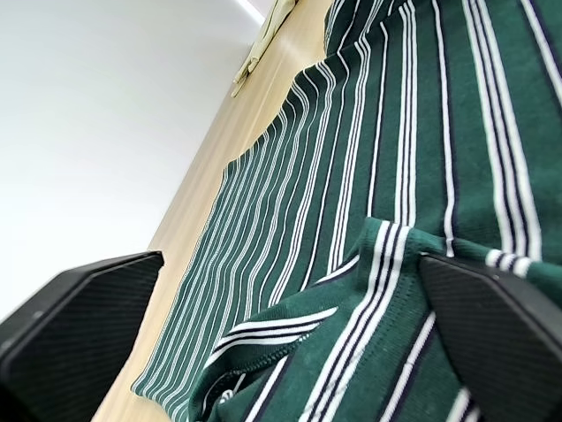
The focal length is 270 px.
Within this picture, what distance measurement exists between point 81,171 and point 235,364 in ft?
2.298

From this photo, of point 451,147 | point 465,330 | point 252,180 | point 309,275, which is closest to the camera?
point 465,330

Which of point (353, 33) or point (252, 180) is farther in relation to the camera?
point (252, 180)

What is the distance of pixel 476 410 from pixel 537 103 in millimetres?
106

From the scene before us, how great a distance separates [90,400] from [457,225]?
0.110m

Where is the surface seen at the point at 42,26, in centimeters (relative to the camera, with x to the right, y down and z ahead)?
(-55.0, -42.6, 64.1)

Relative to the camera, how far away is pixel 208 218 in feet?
1.289

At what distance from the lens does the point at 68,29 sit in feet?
2.211

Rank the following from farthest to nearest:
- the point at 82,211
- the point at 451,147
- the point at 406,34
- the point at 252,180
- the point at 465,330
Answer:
1. the point at 82,211
2. the point at 252,180
3. the point at 406,34
4. the point at 451,147
5. the point at 465,330

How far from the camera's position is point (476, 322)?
0.198 ft

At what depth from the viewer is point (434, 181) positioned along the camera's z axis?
102mm

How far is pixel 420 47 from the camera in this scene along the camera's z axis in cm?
17.1

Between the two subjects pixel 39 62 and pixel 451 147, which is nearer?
pixel 451 147

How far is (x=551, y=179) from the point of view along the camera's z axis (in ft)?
0.274

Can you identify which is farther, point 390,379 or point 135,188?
point 135,188

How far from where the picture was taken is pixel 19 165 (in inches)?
22.38

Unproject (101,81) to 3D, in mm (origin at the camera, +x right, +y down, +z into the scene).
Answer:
(-446, -319, 696)

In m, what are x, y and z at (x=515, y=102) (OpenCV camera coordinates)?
(0.089, -0.041, 0.103)

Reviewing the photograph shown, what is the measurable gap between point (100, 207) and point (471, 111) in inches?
28.85

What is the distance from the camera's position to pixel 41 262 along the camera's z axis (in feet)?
1.819

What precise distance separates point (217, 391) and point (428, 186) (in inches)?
4.93

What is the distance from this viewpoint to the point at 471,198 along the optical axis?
0.283 feet
